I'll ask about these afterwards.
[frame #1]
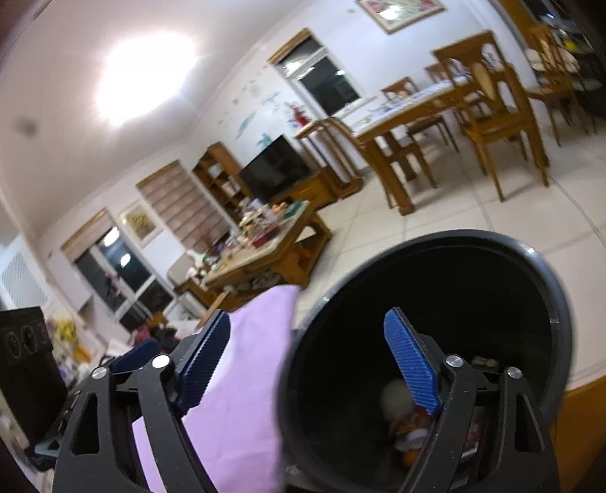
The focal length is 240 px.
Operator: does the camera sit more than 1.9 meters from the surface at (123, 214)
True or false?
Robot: true
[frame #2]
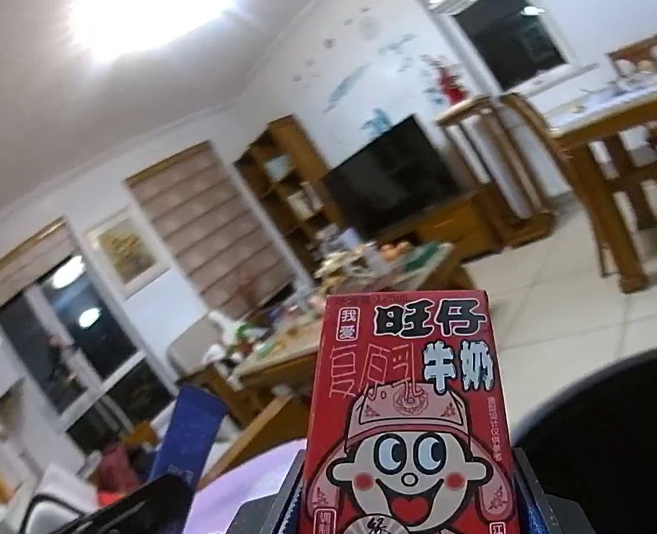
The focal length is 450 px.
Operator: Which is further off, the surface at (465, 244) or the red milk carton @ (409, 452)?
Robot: the surface at (465, 244)
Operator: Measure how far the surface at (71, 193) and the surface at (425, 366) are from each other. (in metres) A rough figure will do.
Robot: about 4.6 meters
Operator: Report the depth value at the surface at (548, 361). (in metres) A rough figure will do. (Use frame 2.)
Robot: about 1.7 meters
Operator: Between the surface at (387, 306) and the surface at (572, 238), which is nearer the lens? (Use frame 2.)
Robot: the surface at (387, 306)
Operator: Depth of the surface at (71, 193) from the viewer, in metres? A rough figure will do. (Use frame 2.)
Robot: about 3.9 meters
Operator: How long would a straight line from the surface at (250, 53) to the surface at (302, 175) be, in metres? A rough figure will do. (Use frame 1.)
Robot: about 2.4 meters
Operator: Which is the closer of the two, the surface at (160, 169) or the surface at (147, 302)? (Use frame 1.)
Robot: the surface at (147, 302)
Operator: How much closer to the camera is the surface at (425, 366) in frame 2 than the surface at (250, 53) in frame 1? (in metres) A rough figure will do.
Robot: 2.8 meters
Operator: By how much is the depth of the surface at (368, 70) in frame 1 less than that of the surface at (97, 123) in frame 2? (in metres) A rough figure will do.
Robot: 1.0 meters
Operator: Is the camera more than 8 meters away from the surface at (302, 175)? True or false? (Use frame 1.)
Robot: false
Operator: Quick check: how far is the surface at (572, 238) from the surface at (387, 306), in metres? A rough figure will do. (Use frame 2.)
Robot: about 3.1 meters
